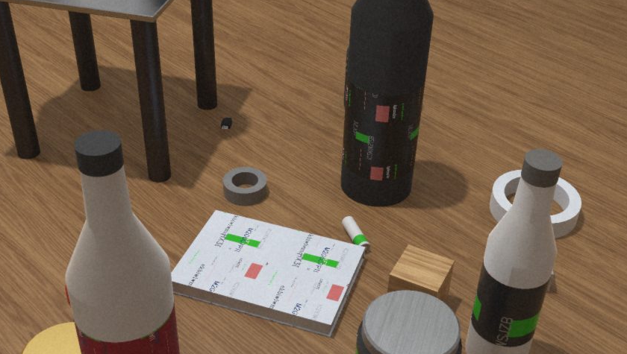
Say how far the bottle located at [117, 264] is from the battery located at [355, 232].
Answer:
15.3 inches
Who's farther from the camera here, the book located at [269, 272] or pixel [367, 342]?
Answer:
the book located at [269, 272]
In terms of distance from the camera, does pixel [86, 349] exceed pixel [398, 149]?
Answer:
no
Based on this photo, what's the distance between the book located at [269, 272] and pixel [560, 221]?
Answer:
13.3 inches
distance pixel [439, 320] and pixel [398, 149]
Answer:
11.7 inches
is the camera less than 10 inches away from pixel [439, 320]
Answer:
no
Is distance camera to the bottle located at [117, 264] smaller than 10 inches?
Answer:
no
